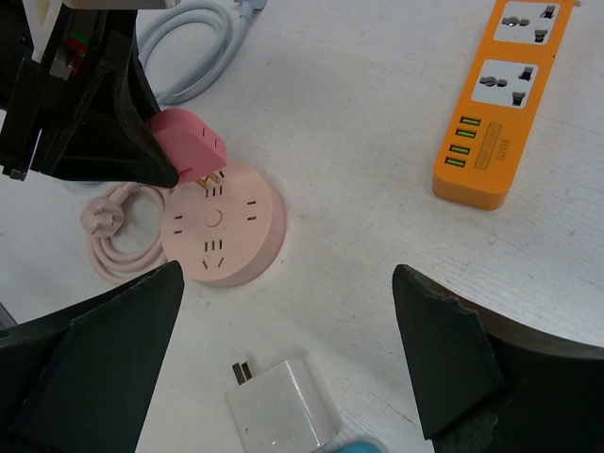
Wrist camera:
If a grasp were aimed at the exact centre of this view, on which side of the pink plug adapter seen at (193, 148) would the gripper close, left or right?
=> right
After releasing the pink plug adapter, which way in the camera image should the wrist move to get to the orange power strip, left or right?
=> right
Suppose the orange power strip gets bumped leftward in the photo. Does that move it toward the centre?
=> yes
